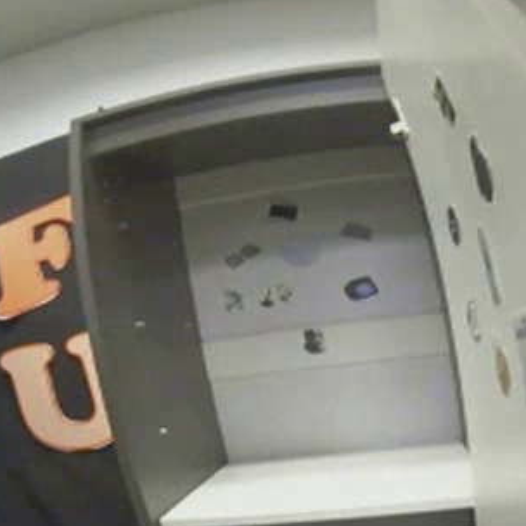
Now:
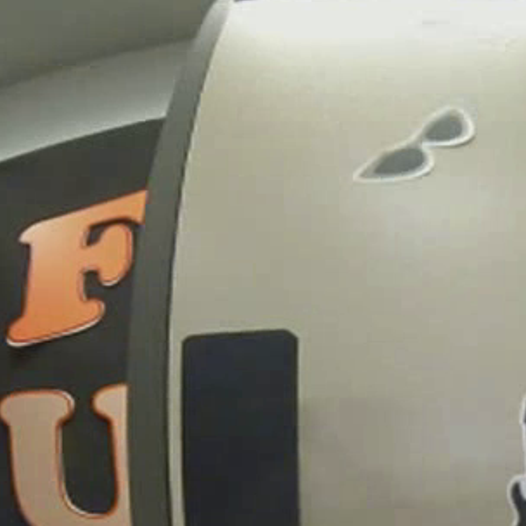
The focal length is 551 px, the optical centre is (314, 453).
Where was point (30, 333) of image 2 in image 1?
[10, 308]
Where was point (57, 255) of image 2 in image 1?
[15, 250]
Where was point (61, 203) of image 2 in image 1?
[6, 208]
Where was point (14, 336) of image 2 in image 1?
out of view
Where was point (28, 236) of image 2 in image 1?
out of view
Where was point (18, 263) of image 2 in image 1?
out of view
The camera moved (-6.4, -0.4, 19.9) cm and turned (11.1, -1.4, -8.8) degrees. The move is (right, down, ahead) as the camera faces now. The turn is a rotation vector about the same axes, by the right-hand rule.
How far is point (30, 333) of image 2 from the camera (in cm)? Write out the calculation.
In image 1: (10, 308)
Lens distortion: too large to triangulate
Estimated depth ≈ 75.9 cm
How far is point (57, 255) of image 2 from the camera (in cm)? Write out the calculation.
In image 1: (15, 250)
Lens distortion: too large to triangulate
Estimated depth ≈ 74.7 cm
